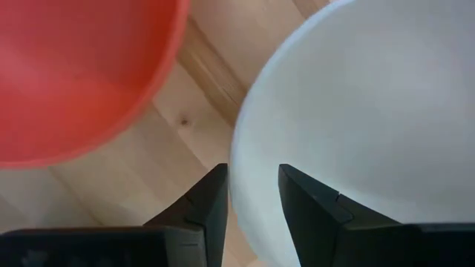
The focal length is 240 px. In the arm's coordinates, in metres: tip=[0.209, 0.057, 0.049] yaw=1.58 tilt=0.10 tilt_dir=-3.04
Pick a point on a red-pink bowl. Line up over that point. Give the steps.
Red-pink bowl: at (82, 67)
Going straight down, the gripper lands at: (257, 161)
Offset right in the image: about -0.110 m
Offset up in the image: about 0.046 m
Image right, in the arm's axes = (cos(yaw), sin(yaw)) = (cos(1.58), sin(1.58)) = (-0.009, 1.000)
Image up, in the arm's axes = (-sin(yaw), cos(yaw)) = (-1.000, -0.009)
Move = offset right * image right + offset up * image up = -0.110 * (-0.009, 1.000) + 0.046 * (-1.000, -0.009) = (-0.045, -0.110) m
New position = tip + move = (0.209, 0.057) + (-0.045, -0.110) = (0.164, -0.053) m
Length of the move = sqrt((-0.045)^2 + (-0.110)^2) = 0.119 m
Lined up to begin with (within 0.02 m)? 0.119 >= 0.02, so no
